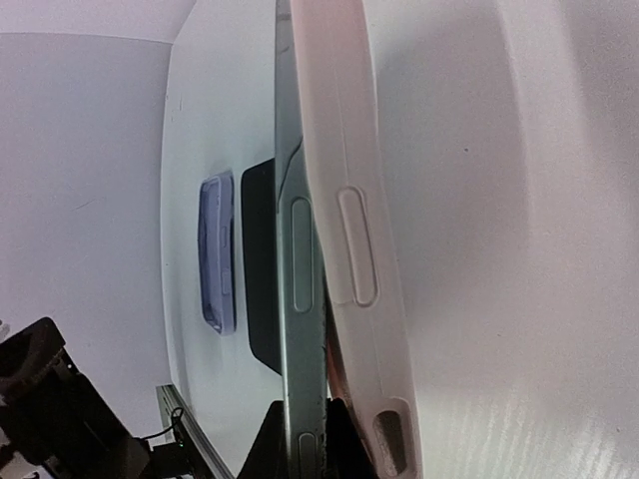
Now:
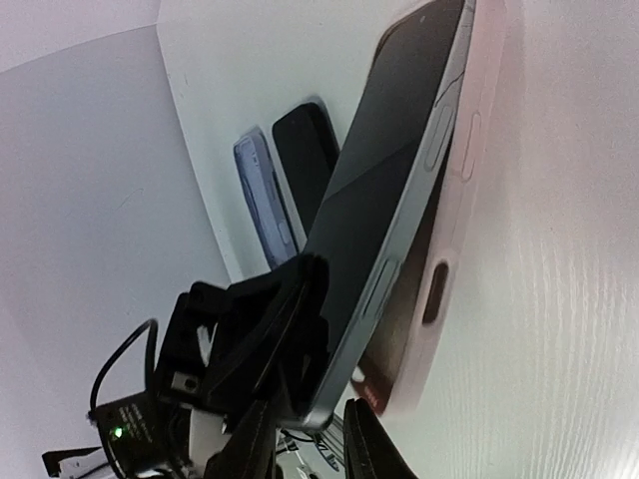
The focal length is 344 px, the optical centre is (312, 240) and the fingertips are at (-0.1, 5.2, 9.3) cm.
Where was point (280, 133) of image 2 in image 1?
[248, 182]
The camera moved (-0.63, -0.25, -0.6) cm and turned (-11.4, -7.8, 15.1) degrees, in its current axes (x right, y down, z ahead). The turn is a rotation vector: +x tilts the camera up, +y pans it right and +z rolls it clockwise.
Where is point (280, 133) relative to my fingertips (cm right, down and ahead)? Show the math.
Match in image 1: (248, 182)
Lens distortion: small
Corrected for the turn = (248, 182) rotated by (11.4, 7.8, -15.1) degrees = (271, 124)
Parallax in x = 271 - 280 = -9 px, too small to triangulate
Depth ≈ 25.1 cm
Right of the camera ≈ -2.4 cm
Down from the camera ≈ -8.1 cm
From the fingertips = (right, down, depth) - fingertips = (-2.4, -8.1, 25.1) - (-0.1, 5.2, 9.3) = (-2.3, -13.3, 15.8) cm
Between the fingers? no
